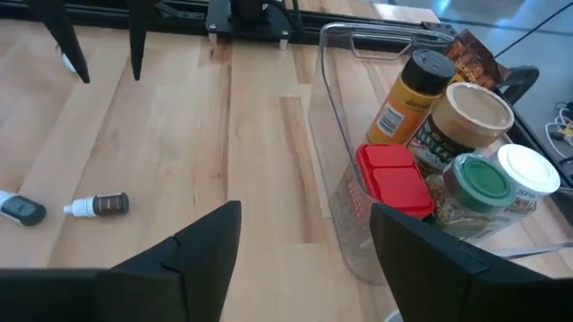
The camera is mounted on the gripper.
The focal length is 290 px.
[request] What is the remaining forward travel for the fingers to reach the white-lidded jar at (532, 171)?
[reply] 9.8 cm
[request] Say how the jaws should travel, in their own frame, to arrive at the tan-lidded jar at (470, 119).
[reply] 13.7 cm to the right, then 0.8 cm up, then 13.0 cm forward
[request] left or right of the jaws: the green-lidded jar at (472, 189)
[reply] right
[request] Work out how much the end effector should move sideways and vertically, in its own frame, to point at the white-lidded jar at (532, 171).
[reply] 16.9 cm to the right, then 2.3 cm down
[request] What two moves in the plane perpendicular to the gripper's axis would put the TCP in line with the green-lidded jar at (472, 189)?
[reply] 11.4 cm to the right, then 2.7 cm down
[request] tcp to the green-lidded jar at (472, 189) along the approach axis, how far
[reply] 7.7 cm
